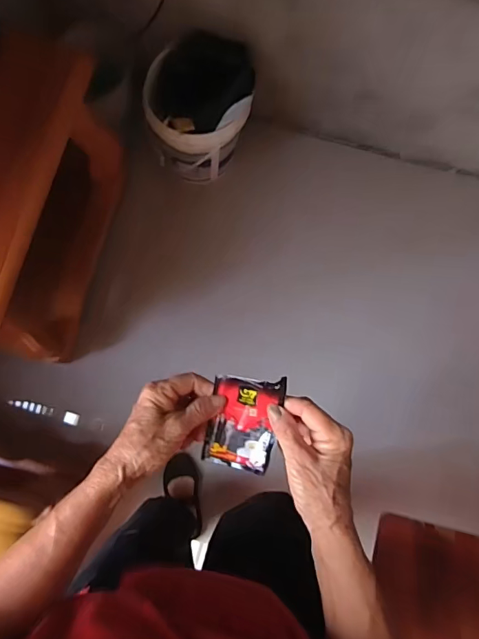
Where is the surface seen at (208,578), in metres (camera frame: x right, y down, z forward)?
(-0.035, 0.274, 0.454)

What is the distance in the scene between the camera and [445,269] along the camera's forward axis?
1553mm

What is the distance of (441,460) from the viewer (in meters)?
1.569

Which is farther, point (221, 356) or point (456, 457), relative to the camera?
point (221, 356)

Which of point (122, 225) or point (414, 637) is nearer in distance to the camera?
point (414, 637)

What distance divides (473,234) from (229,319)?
87.5 cm

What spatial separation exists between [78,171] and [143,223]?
0.238 metres

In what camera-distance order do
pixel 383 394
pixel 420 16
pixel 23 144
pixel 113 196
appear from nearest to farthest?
1. pixel 23 144
2. pixel 420 16
3. pixel 113 196
4. pixel 383 394

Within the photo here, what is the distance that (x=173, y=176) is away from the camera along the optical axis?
1.255 m

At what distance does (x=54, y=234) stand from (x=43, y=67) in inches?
16.94

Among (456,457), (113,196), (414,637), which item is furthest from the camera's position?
(456,457)

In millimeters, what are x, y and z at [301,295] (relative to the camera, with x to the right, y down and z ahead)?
(231, -91, 1783)

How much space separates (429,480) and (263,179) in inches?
47.24

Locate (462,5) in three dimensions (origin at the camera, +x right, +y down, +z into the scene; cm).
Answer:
(43.3, -62.2, 96.7)

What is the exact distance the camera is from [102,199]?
3.962ft

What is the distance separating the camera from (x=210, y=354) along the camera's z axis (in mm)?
1817

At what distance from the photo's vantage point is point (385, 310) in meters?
1.702

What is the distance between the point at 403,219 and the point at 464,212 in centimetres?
17.9

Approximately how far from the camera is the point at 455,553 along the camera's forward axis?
0.686 metres

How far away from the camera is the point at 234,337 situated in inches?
71.82

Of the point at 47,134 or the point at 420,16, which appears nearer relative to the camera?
the point at 47,134

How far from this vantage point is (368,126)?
141.8 cm

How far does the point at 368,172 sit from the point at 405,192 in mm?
136
